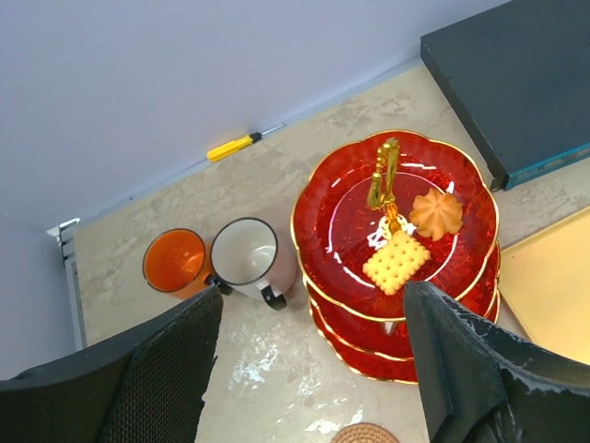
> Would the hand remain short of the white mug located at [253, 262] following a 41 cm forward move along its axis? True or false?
False.
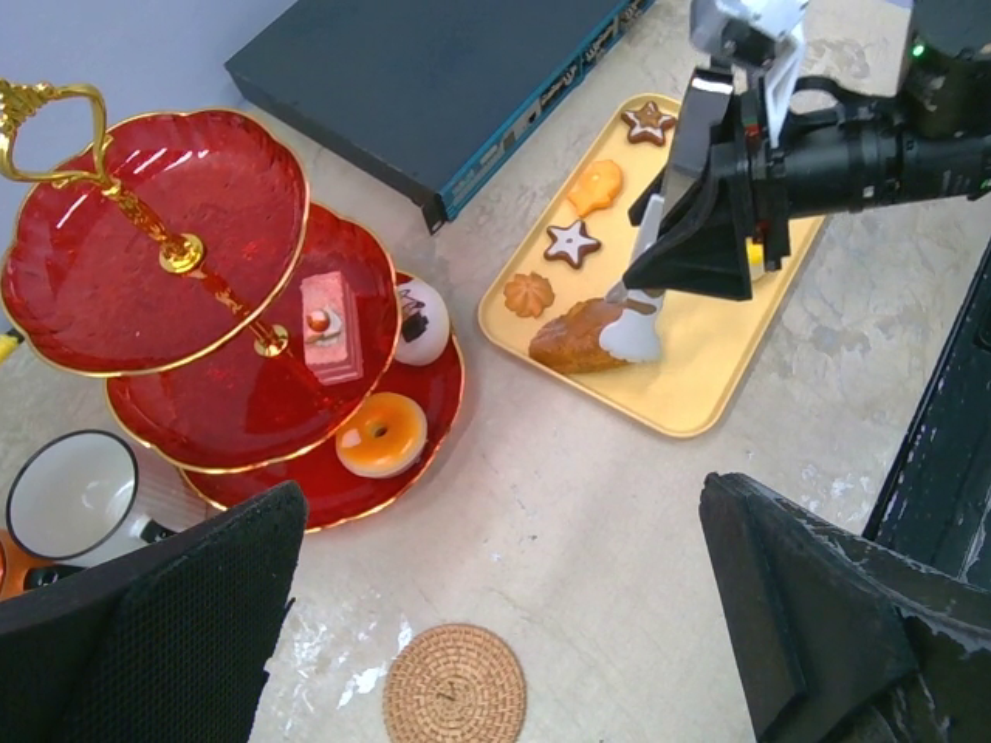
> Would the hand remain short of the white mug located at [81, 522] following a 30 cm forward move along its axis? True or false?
False.
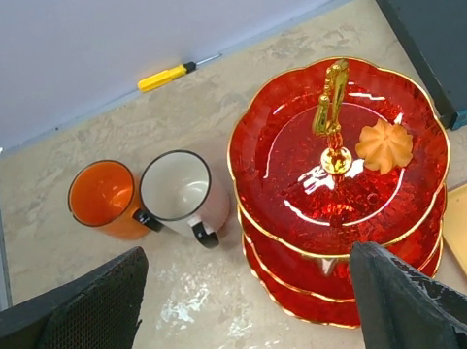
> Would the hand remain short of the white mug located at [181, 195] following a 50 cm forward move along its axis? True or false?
False.
